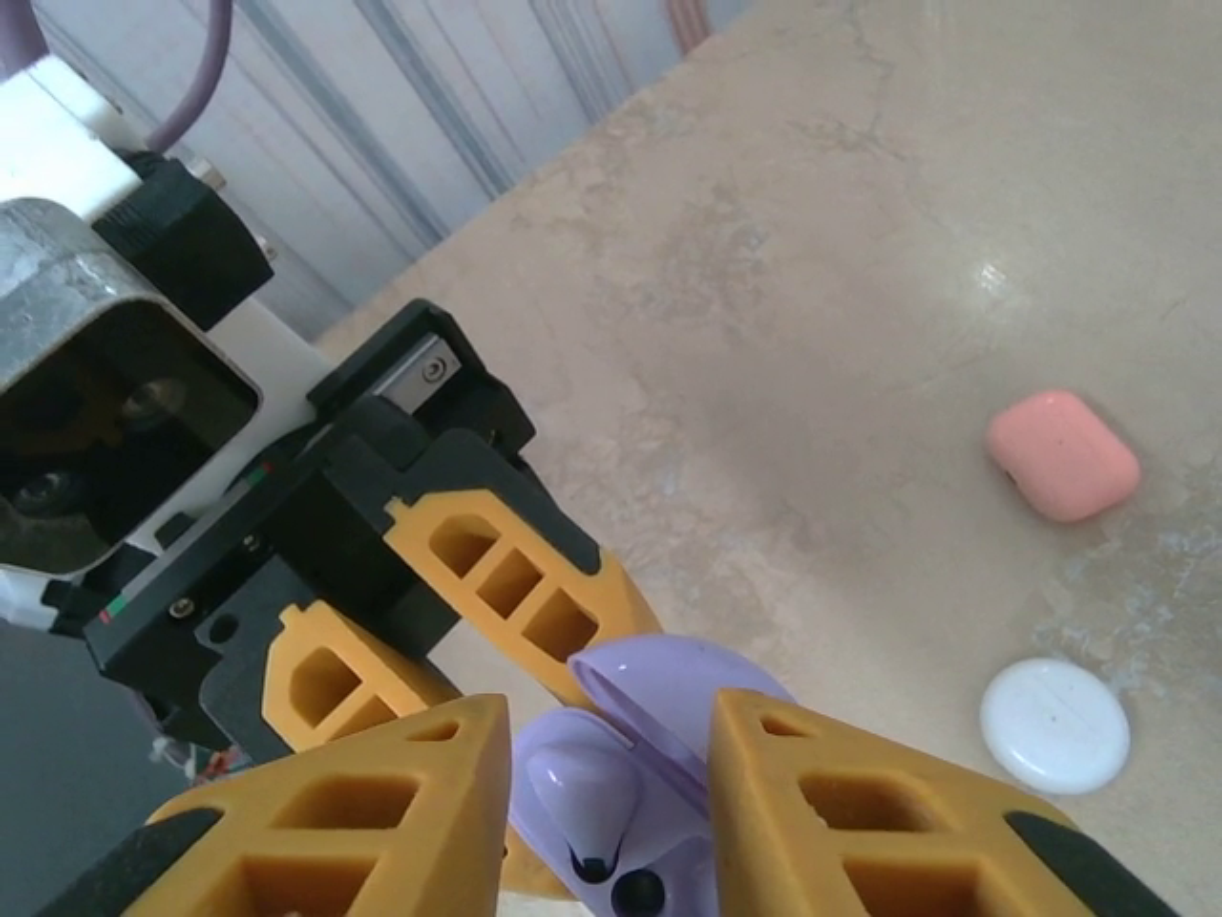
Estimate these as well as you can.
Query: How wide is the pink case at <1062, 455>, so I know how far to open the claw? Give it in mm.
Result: 60 millimeters
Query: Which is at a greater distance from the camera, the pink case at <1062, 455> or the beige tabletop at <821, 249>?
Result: The beige tabletop
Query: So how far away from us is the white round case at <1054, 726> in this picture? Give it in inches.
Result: 11.1 inches
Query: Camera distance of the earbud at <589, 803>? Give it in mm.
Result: 106 millimeters
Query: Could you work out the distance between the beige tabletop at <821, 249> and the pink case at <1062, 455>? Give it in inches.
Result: 7.8 inches
